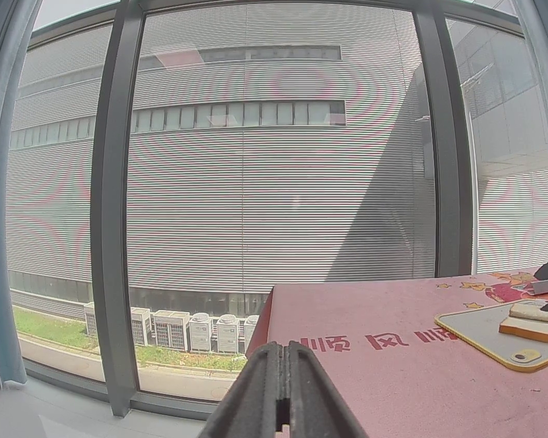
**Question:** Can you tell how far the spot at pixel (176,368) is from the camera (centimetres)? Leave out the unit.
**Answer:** 112.9

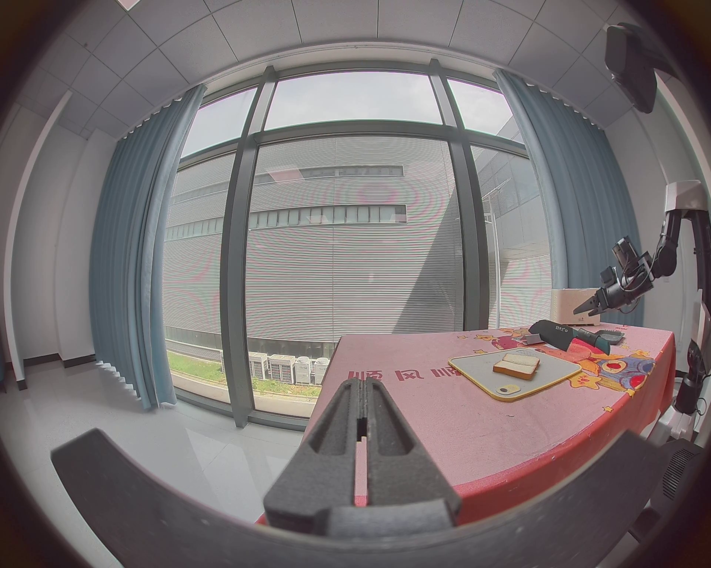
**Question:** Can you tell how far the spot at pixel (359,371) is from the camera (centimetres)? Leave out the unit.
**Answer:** 37.2

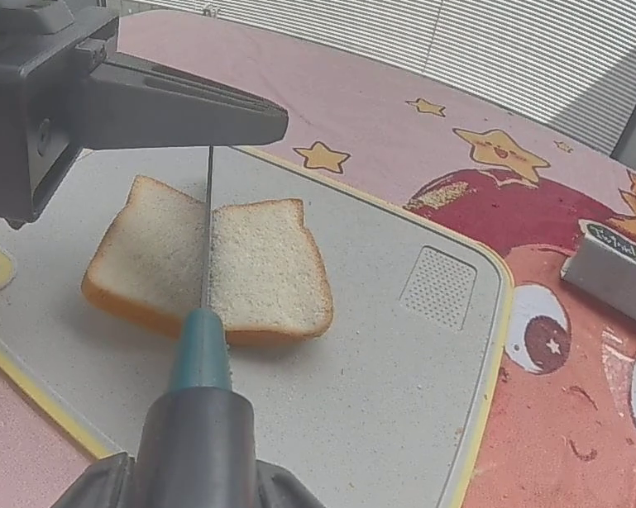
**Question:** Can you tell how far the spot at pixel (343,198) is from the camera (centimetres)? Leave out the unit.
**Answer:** 25.2

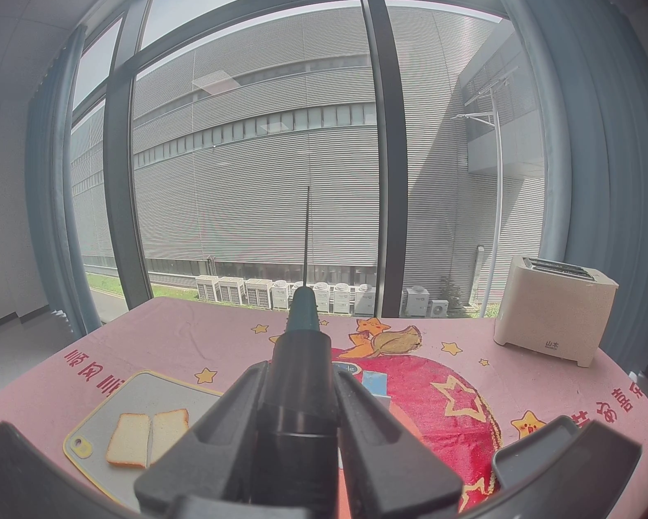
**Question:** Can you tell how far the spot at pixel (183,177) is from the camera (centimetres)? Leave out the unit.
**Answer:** 93.1

